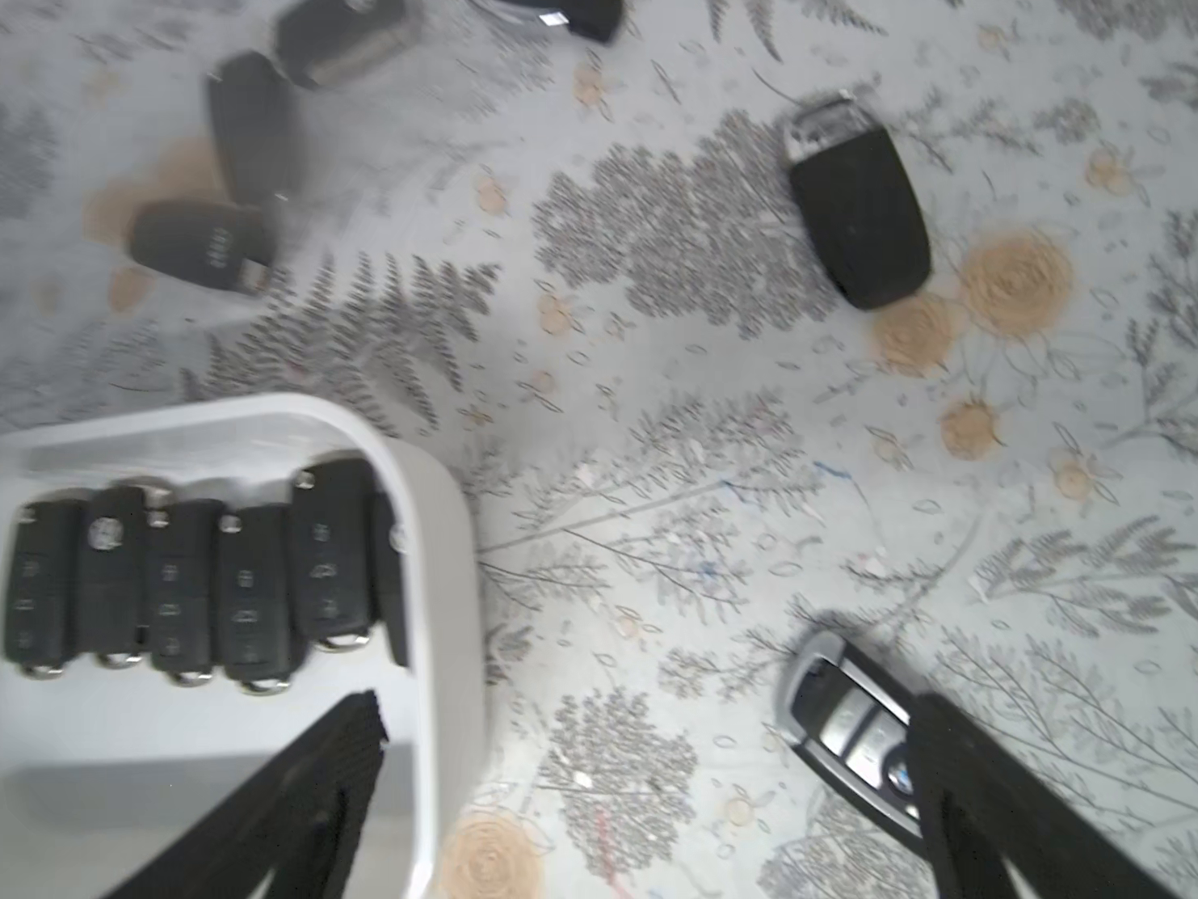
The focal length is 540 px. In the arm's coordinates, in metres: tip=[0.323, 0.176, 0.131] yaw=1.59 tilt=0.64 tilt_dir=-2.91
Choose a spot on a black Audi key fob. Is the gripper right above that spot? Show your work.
Black Audi key fob: at (851, 187)
Where the gripper would land: (691, 609)
Error right in the image ~ 0.063 m
Error up in the image ~ 0.147 m
Image right, in the arm's axes = (cos(yaw), sin(yaw)) = (cos(1.59), sin(1.59)) = (-0.019, 1.000)
Image up, in the arm's axes = (-sin(yaw), cos(yaw)) = (-1.000, -0.019)
Move = error right * image right + error up * image up = 0.063 * (-0.019, 1.000) + 0.147 * (-1.000, -0.019) = (-0.148, 0.060) m
Goal = tip + move = (0.323, 0.176) + (-0.148, 0.060) = (0.175, 0.236) m
Distance to move = sqrt((-0.148)**2 + 0.060**2) = 0.160 m
Lined up (within 0.02 m)? 0.160 >= 0.02, so no
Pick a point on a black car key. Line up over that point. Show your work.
Black car key: at (44, 558)
Where the gripper would land: (691, 609)
Error right in the image ~ -0.269 m
Error up in the image ~ 0.015 m
Image right, in the arm's axes = (cos(yaw), sin(yaw)) = (cos(1.59), sin(1.59)) = (-0.019, 1.000)
Image up, in the arm's axes = (-sin(yaw), cos(yaw)) = (-1.000, -0.019)
Move = error right * image right + error up * image up = -0.269 * (-0.019, 1.000) + 0.015 * (-1.000, -0.019) = (-0.010, -0.269) m
Goal = tip + move = (0.323, 0.176) + (-0.010, -0.269) = (0.313, -0.093) m
Distance to move = sqrt((-0.010)**2 + (-0.269)**2) = 0.269 m
Lined up already (within 0.02 m)? 0.269 >= 0.02, so no
